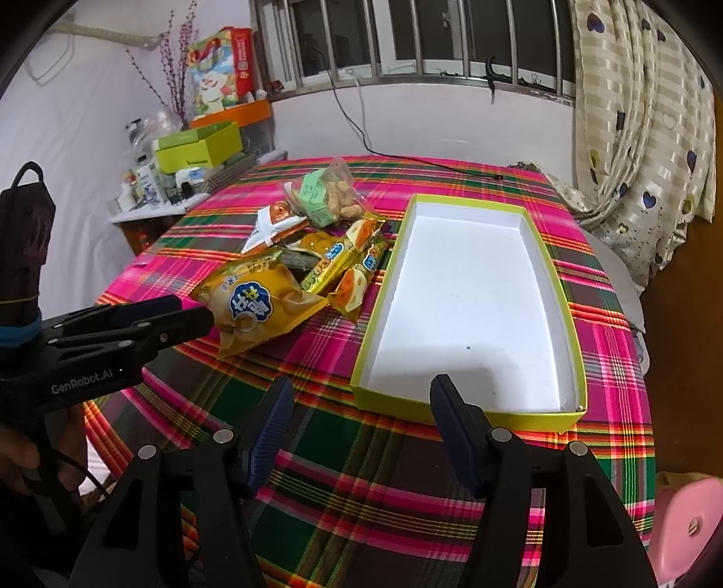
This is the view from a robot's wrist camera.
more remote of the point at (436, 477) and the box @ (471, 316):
the box @ (471, 316)
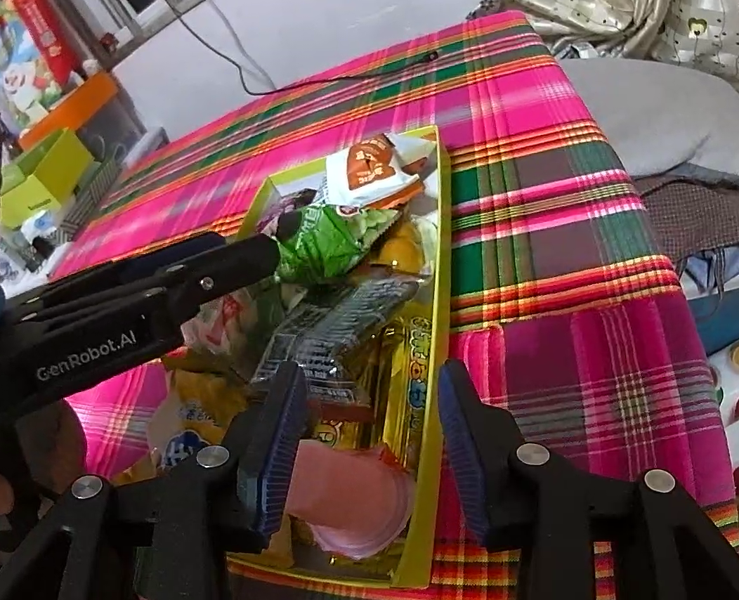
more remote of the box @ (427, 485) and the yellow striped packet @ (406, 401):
the yellow striped packet
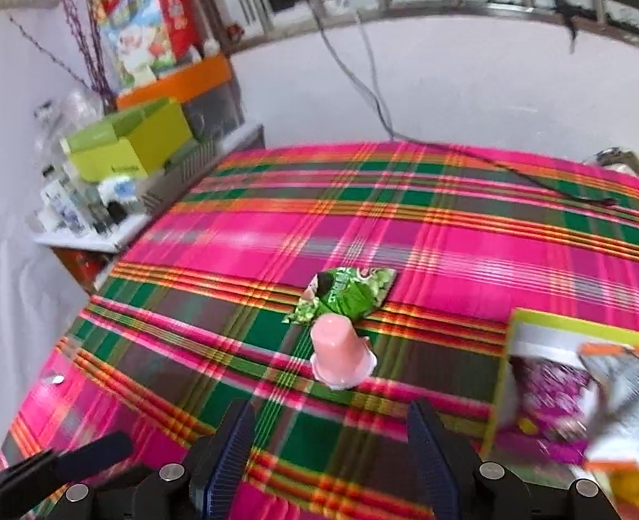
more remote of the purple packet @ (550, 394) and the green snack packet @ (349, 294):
the green snack packet
